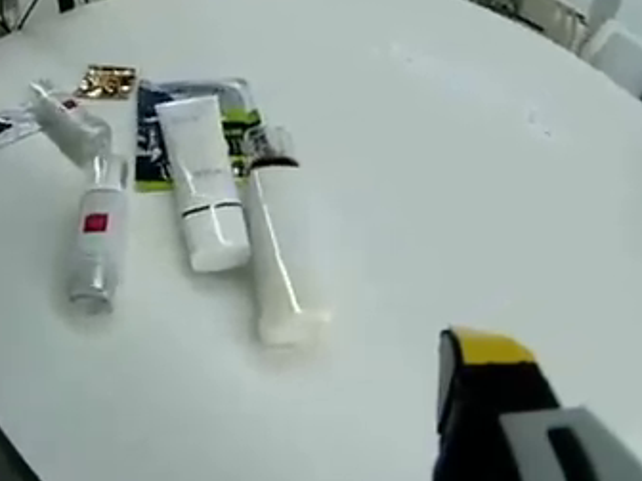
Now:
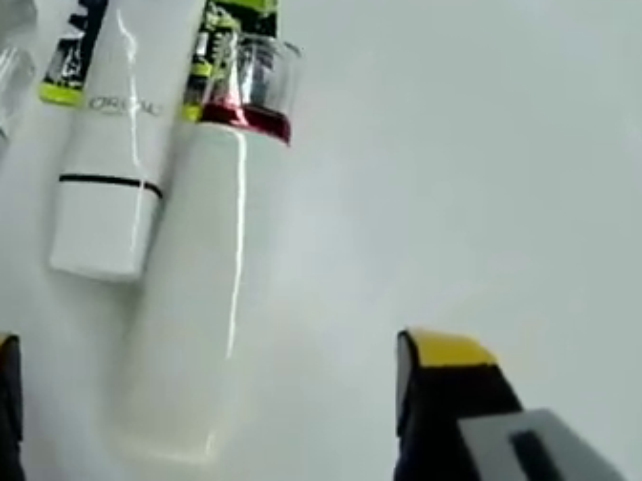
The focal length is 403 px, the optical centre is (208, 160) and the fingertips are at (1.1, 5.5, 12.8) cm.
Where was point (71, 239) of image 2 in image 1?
[207, 240]
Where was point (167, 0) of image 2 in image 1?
[202, 120]
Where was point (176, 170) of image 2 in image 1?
[250, 195]
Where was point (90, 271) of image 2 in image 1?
[224, 254]
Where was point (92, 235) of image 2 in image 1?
[221, 234]
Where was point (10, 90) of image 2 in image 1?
[122, 181]
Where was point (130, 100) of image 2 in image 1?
[210, 170]
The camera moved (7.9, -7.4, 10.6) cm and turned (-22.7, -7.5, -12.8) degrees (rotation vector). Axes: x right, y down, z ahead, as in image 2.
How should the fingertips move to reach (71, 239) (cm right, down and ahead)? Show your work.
Match in image 1: (207, 240)
Lens distortion: small
With the camera's turn undone = (207, 240) rotated by (22.7, 7.5, 12.8) degrees = (261, 83)
Parallax in x = 261 - 71 = 190 px
Pixels from centre = 261 - 208 = 53 px
Depth = (focal length * move right - pixels from centre * move ahead) / parallax = (403 * 7.9 - 53 * 10.6) / 190 = (3183.7 - 561.8) / 190 = 2621.9 / 190 = 13.8 cm
Right of the camera ≈ -5.0 cm
Down from the camera ≈ 2.9 cm
Offset = (right, down, depth) - fingertips = (-5.0, 2.9, 13.8) - (1.1, 5.5, 12.8) = (-6.1, -2.6, 1.0) cm
Is that point where the fingertips would close? no
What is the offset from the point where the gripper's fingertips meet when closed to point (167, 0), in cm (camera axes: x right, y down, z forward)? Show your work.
Match in image 1: (202, 120)
Lens distortion: small
With the camera's turn undone = (202, 120) rotated by (22.7, 7.5, 12.8) degrees = (288, -51)
Parallax in x = 288 - 167 = 121 px
Pixels from centre = 288 - 208 = 80 px
Depth = (focal length * move right - pixels from centre * move ahead) / parallax = (403 * 7.9 - 80 * 10.6) / 121 = (3183.7 - 848) / 121 = 2335.7 / 121 = 19.3 cm
Right of the camera ≈ -2.1 cm
Down from the camera ≈ -8.1 cm
Offset = (right, down, depth) - fingertips = (-2.1, -8.1, 19.3) - (1.1, 5.5, 12.8) = (-3.2, -13.6, 6.5) cm
Is that point where the fingertips would close? no
